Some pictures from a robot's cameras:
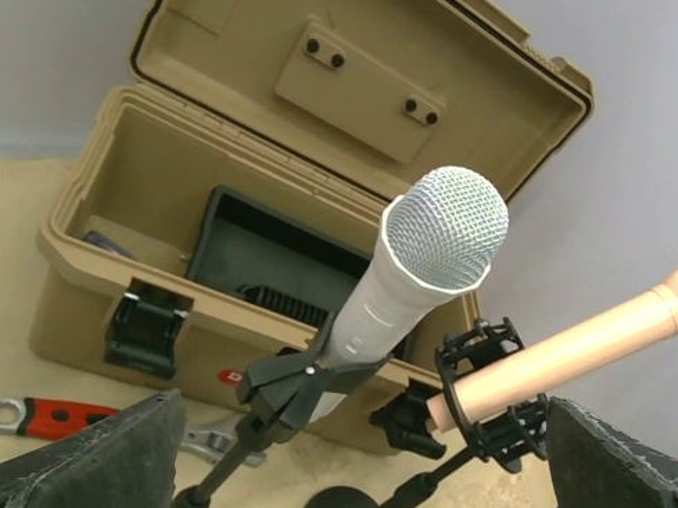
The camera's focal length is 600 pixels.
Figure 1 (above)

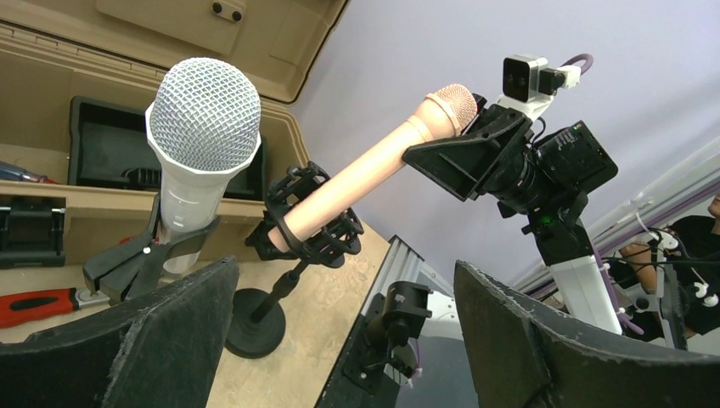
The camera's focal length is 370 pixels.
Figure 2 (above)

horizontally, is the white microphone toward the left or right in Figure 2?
Left
